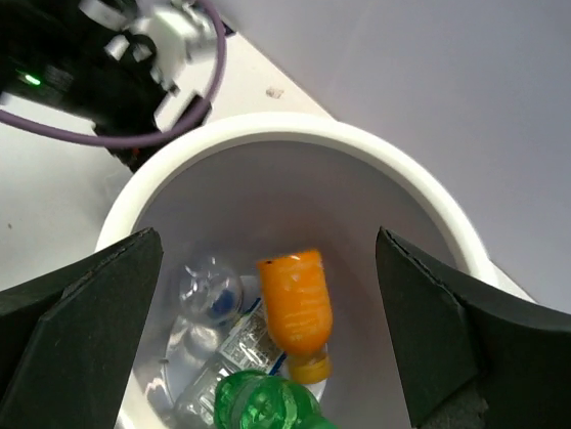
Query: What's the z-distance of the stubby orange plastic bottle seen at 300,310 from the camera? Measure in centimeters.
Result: 35.4
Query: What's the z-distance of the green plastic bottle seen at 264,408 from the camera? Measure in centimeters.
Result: 28.6
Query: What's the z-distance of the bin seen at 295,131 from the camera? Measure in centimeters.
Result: 30.3
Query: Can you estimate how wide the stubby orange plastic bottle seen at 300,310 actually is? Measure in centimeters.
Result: 6.0
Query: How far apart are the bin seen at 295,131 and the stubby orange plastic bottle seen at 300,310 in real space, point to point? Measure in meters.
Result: 0.159
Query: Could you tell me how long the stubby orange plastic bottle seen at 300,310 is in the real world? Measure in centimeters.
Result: 11.7
